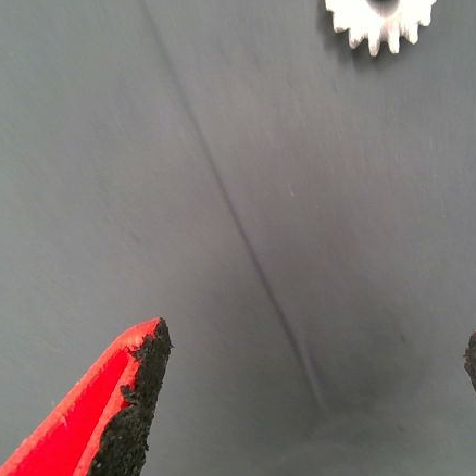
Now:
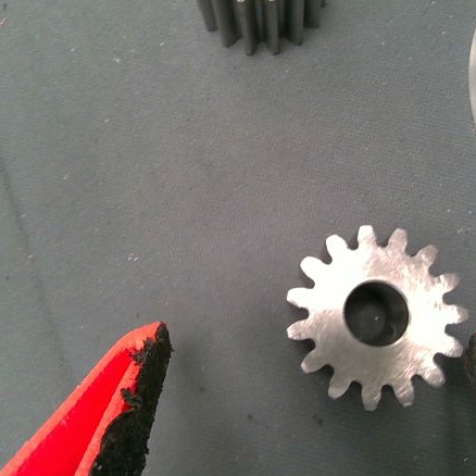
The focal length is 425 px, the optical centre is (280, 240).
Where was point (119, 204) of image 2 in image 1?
out of view
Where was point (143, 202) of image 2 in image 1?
out of view
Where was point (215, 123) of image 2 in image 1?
out of view
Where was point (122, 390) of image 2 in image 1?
on the gripper
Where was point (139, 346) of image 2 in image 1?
on the gripper
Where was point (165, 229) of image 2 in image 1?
out of view
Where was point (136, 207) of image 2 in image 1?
out of view
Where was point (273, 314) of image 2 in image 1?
out of view
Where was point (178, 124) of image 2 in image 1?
out of view
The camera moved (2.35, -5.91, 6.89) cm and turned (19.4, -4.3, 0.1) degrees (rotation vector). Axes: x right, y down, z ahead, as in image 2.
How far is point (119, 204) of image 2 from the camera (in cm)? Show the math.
In image 1: out of view, so can't triangulate
Depth by eye ≈ 13.0 cm
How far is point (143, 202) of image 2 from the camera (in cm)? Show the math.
In image 1: out of view, so can't triangulate
Depth by eye ≈ 13.0 cm
